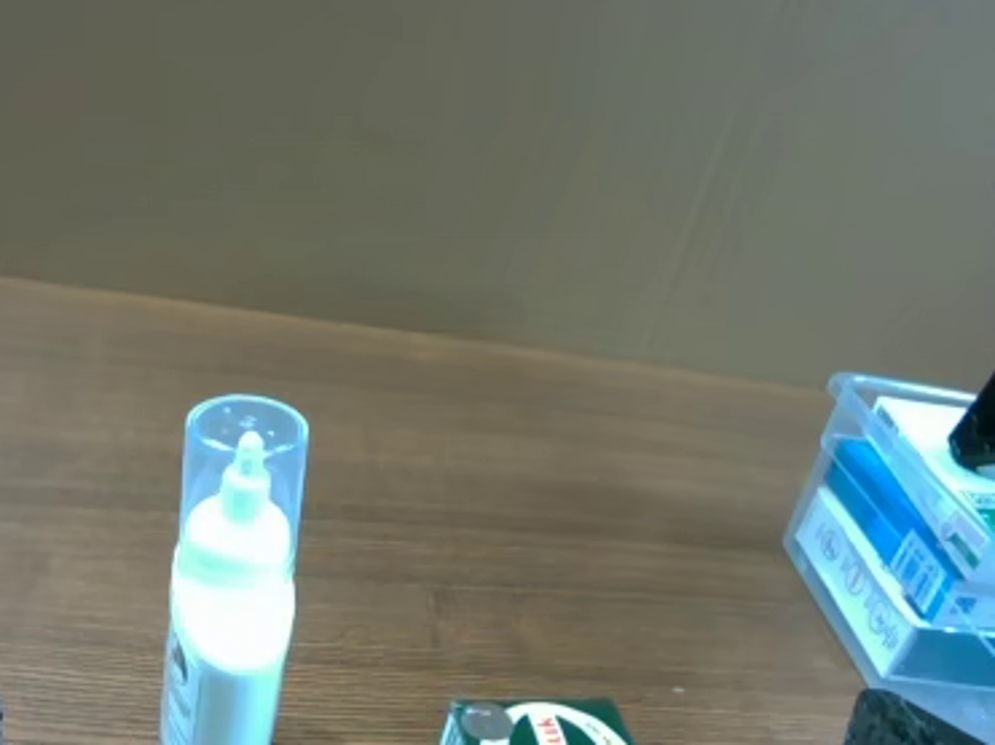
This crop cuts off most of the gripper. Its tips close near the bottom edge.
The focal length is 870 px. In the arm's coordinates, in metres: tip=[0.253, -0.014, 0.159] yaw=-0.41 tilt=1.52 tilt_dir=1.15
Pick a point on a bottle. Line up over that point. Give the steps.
Bottle: at (245, 454)
Where the gripper would land: below the picture
Offset right in the picture ~ -0.034 m
Offset up in the picture ~ 0.102 m
Picture right, in the arm's axes = (cos(yaw), sin(yaw)) = (cos(-0.41), sin(-0.41)) = (0.917, -0.399)
Picture up, in the arm's axes = (-sin(yaw), cos(yaw)) = (0.399, 0.917)
Move = offset right * picture right + offset up * picture up = -0.034 * (0.917, -0.399) + 0.102 * (0.399, 0.917) = (0.010, 0.107) m
Goal = tip + move = (0.253, -0.014) + (0.010, 0.107) = (0.263, 0.093) m
Distance to move = sqrt(0.010**2 + 0.107**2) = 0.107 m
Lined up to begin with (within 0.02 m)? 0.107 >= 0.02, so no
